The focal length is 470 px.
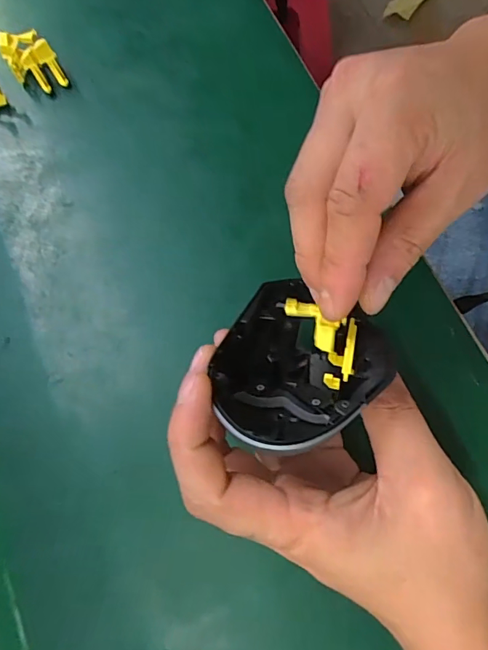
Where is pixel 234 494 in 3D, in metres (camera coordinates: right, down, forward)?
(-0.003, 0.064, 0.178)

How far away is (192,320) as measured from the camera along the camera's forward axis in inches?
12.15

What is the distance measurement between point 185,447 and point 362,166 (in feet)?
0.410

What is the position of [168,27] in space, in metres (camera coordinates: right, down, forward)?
(-0.057, -0.234, 0.383)

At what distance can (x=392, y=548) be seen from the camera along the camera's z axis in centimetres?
17.6

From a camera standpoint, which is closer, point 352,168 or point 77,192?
point 352,168

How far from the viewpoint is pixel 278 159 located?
1.105 feet

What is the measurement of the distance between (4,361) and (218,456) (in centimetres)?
19.0

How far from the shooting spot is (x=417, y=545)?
0.175 meters

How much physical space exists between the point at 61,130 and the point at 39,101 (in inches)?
1.36

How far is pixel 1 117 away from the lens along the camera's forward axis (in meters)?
0.374

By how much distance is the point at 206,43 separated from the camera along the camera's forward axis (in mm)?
373

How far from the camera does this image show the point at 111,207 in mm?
337

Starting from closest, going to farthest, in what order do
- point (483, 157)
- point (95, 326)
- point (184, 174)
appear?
1. point (483, 157)
2. point (95, 326)
3. point (184, 174)

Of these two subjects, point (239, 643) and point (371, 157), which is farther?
point (239, 643)

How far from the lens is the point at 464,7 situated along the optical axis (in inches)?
50.16

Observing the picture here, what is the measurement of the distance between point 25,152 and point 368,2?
1.409 m

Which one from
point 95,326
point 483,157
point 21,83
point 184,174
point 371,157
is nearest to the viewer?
point 371,157

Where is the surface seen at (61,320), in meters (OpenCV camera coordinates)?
(-0.113, -0.003, 0.311)

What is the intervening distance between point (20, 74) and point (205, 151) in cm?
15.1

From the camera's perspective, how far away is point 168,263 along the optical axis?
31.9 cm

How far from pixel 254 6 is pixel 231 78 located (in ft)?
0.240

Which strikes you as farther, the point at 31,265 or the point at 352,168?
the point at 31,265
